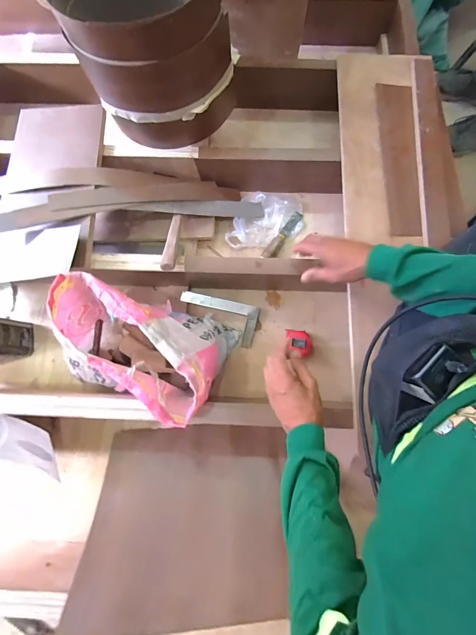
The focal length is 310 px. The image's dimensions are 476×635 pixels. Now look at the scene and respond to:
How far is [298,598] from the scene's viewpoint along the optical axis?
0.36 metres

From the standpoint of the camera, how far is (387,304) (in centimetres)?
57.3

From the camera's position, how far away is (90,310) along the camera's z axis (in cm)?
70.4

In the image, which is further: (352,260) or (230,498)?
(230,498)

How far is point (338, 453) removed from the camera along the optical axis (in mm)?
732

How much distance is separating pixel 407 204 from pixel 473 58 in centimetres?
88.6

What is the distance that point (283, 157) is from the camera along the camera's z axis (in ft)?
2.22

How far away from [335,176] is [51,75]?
0.83 metres

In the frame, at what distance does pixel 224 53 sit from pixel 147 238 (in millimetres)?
488

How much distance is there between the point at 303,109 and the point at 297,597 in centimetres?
106.2

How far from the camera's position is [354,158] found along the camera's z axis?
640 mm

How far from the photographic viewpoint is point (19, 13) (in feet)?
2.75

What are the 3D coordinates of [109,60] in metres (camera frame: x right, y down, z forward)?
(-0.225, -0.455, 0.486)

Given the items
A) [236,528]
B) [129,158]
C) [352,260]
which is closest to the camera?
[352,260]

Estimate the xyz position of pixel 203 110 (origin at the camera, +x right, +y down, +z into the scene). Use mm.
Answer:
(-75, -458, 607)

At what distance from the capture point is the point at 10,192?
72.8 cm

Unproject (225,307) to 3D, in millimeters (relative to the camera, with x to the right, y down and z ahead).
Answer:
(-27, -38, 790)

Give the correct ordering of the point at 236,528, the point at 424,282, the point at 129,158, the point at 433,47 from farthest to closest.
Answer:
1. the point at 433,47
2. the point at 129,158
3. the point at 236,528
4. the point at 424,282

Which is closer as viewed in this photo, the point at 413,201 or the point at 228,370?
the point at 413,201

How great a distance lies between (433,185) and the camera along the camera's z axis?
2.122 feet

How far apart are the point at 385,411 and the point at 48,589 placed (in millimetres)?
621

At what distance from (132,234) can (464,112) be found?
1.27 m
